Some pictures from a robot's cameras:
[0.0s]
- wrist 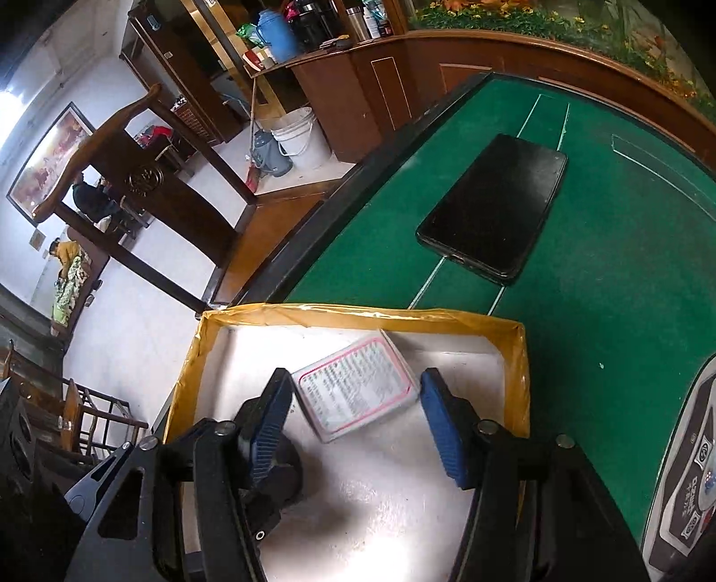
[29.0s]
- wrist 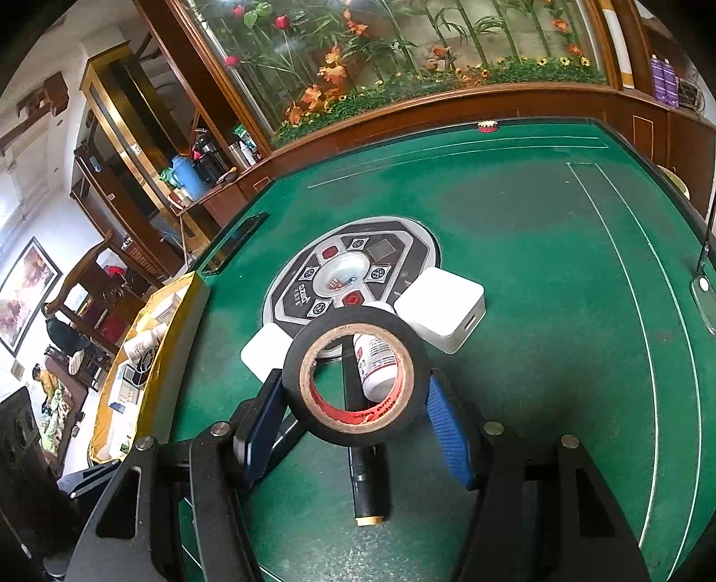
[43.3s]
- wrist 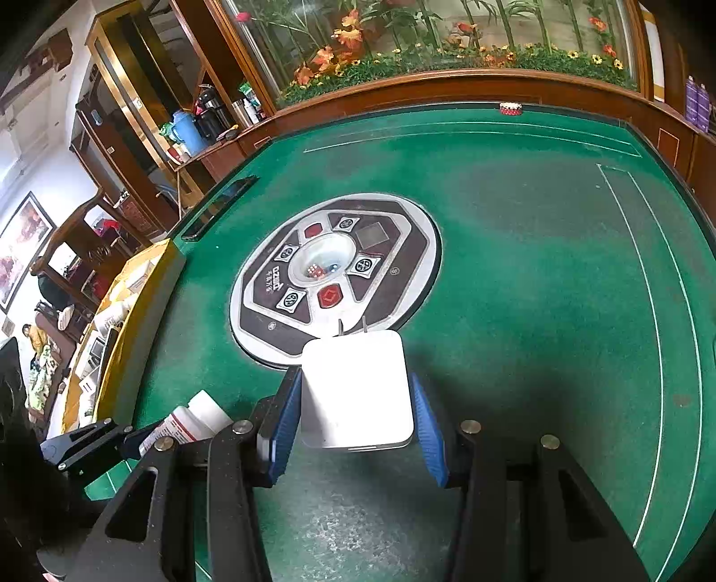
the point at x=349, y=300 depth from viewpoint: 19.1 cm
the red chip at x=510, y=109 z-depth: 30.5 cm
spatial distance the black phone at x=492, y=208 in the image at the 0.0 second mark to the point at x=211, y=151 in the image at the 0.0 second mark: 73.5 cm
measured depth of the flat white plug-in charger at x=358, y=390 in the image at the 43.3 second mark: 10.8 cm
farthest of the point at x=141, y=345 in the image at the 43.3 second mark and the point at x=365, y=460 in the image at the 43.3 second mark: the point at x=141, y=345 in the image at the 43.3 second mark
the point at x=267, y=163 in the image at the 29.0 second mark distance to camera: 135.3 cm
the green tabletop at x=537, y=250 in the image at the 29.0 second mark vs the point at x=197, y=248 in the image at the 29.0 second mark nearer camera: the green tabletop at x=537, y=250 in the image at the 29.0 second mark
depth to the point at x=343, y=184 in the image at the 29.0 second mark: 44.8 cm
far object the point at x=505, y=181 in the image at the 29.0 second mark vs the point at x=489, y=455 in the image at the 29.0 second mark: the point at x=505, y=181 in the image at the 29.0 second mark
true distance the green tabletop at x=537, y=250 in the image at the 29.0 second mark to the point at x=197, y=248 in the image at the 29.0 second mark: 250.3 cm
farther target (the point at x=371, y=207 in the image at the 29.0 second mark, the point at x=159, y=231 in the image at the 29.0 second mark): the point at x=159, y=231 in the image at the 29.0 second mark
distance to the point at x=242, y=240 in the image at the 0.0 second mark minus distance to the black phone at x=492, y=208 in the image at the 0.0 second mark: 52.4 cm
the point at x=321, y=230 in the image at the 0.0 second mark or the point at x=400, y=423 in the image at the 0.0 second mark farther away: the point at x=321, y=230 in the image at the 0.0 second mark
